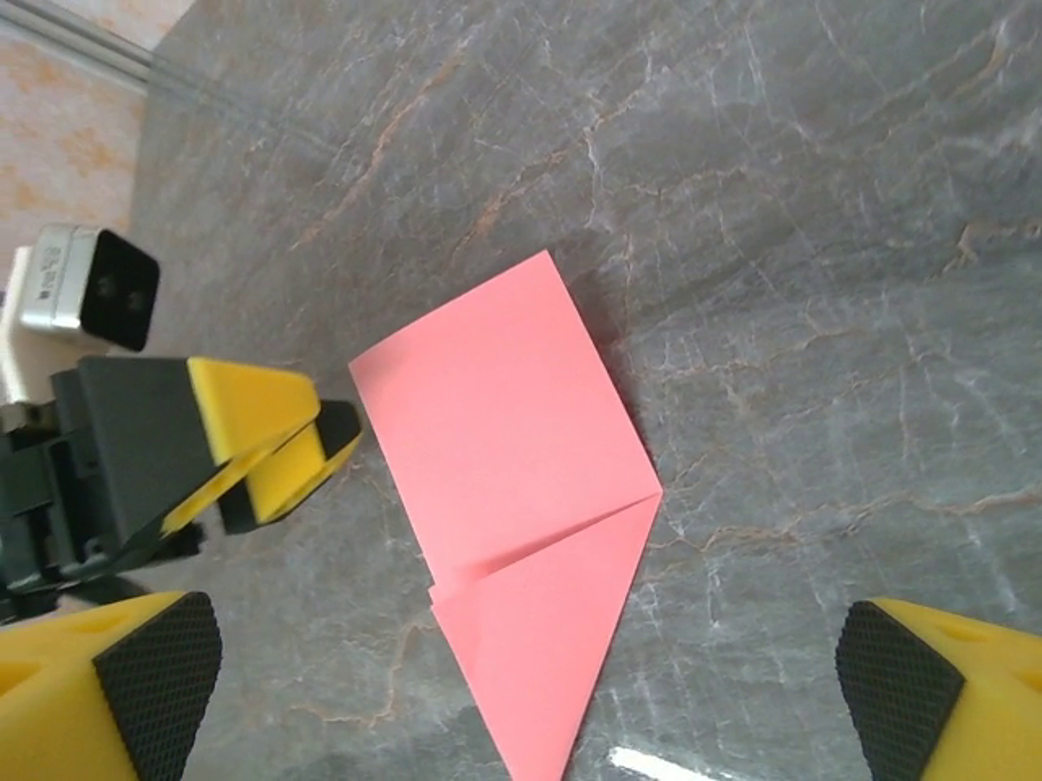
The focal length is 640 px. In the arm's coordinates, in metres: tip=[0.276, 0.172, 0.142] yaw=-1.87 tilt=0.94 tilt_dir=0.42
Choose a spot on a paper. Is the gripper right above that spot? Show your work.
Paper: pixel (526, 480)
Spot straight below the gripper: (820, 569)
Gap right in the image ~ -0.095 m
Gap up in the image ~ 0.028 m
Image right, in the arm's axes = (cos(yaw), sin(yaw)) = (cos(-1.87), sin(-1.87)) = (-0.295, -0.956)
Image up, in the arm's axes = (-sin(yaw), cos(yaw)) = (0.956, -0.295)
Move = gap right * image right + gap up * image up = -0.095 * (-0.295, -0.956) + 0.028 * (0.956, -0.295) = (0.055, 0.083) m
New position = tip + move = (0.276, 0.172) + (0.055, 0.083) = (0.331, 0.255) m
Length of the move = sqrt(0.055**2 + 0.083**2) = 0.100 m
Lined up (within 0.02 m)? 0.100 >= 0.02, so no
